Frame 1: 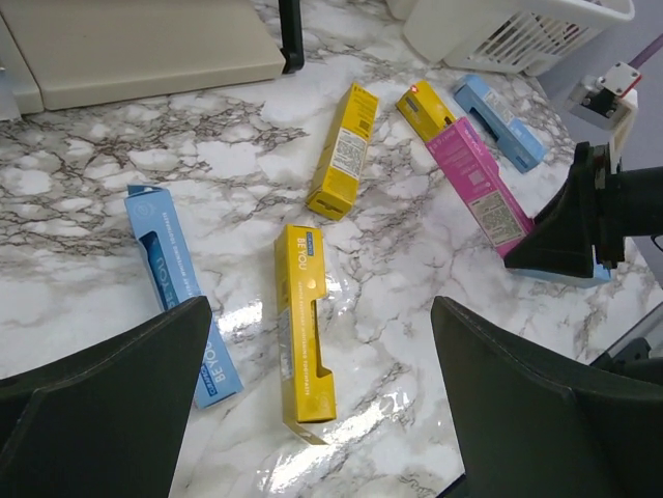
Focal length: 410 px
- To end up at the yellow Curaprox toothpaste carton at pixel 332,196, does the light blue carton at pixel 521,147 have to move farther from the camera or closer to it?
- closer
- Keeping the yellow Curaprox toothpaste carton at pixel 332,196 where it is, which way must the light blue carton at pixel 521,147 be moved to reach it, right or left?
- left
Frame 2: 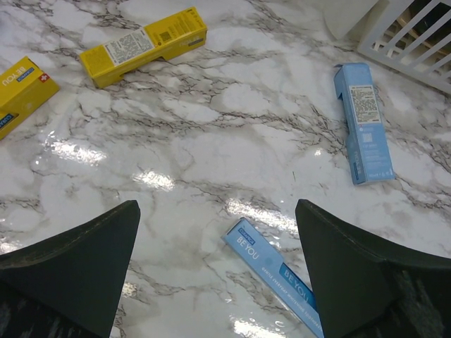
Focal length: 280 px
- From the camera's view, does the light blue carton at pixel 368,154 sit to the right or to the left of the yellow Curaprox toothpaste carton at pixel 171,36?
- right
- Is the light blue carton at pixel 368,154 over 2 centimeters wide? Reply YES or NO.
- YES
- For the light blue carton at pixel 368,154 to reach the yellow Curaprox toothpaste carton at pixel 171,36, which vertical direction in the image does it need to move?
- up
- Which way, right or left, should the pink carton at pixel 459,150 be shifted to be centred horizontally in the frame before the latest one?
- left
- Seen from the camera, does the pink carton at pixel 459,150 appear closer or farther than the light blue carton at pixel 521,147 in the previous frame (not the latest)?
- closer
